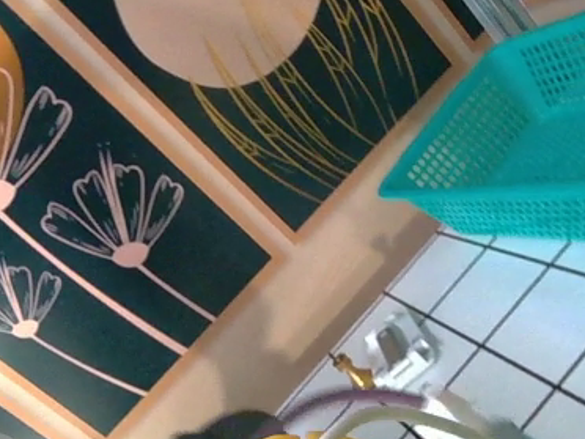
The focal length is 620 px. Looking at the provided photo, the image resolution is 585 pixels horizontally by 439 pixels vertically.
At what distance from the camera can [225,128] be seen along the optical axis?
760 millimetres

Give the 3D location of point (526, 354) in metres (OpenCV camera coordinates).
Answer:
(0.197, 0.114, 0.519)

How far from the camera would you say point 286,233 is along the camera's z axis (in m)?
0.799

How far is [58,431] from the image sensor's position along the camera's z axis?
2.451 feet

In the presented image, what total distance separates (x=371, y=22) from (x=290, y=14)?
108mm

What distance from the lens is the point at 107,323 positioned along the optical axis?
0.748 m

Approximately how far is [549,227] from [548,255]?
38mm

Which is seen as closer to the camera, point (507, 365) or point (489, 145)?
point (507, 365)

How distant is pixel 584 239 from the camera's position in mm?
558

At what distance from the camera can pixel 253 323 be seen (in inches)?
31.54

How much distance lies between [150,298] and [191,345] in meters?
0.081

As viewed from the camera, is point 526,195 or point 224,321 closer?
point 526,195

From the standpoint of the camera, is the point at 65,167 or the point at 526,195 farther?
the point at 65,167

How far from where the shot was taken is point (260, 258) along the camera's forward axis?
0.794 metres

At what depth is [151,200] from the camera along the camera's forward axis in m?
0.745

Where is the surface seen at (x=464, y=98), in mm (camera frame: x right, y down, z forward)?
(207, -145, 753)

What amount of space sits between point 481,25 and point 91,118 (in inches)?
20.49
